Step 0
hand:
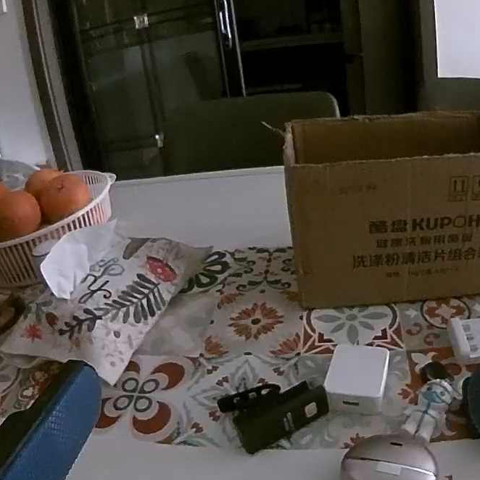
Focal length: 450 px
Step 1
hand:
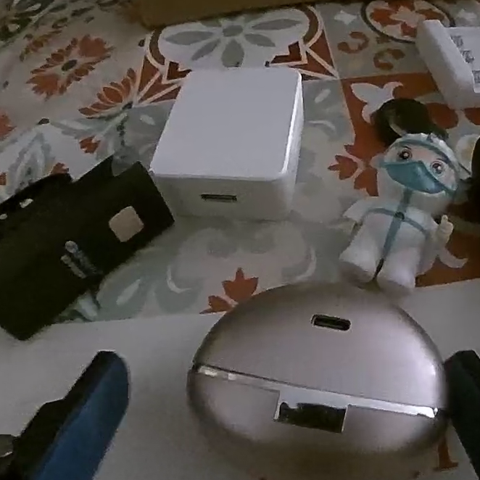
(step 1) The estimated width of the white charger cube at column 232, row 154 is 46 mm.
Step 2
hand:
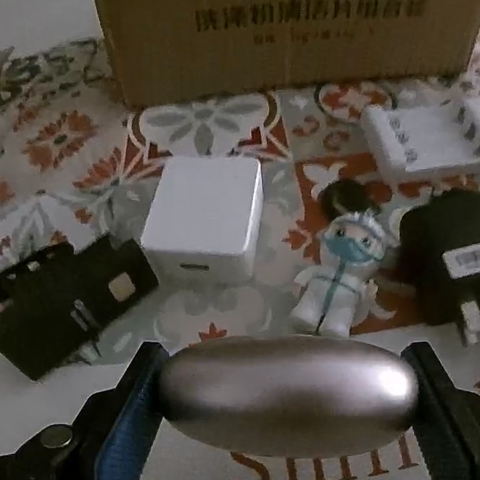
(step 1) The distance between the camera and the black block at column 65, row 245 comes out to 121 mm.
